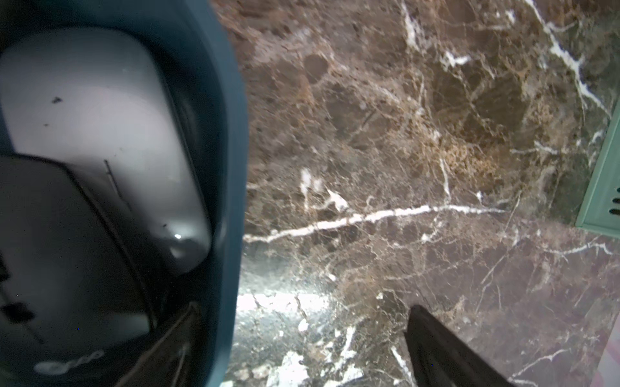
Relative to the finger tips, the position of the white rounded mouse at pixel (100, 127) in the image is higher.
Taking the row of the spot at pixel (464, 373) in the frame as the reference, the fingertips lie above it.
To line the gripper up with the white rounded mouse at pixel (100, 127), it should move 3.3 in left and 2.7 in up.
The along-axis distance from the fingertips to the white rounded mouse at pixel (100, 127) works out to 1.2 in.
